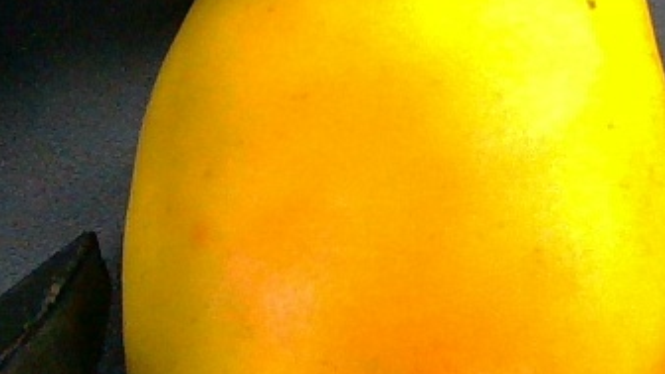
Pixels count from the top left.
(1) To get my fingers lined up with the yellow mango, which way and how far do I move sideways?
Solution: Approximately 0.3 cm to the left.
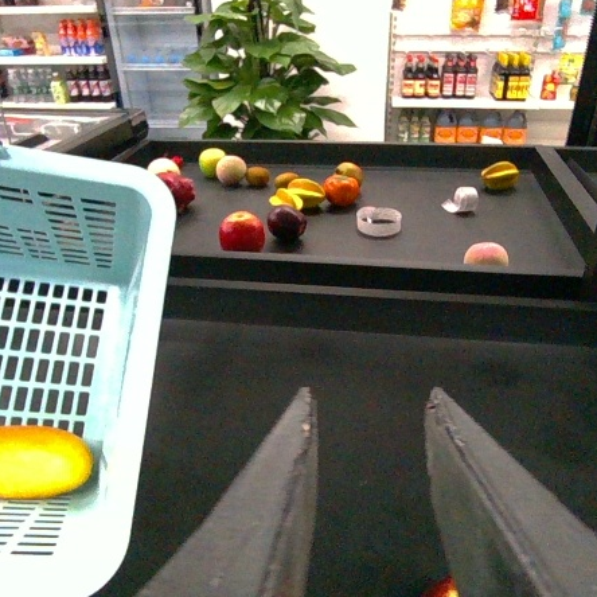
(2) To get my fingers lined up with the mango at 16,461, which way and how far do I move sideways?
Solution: Approximately 25.0 cm to the left.
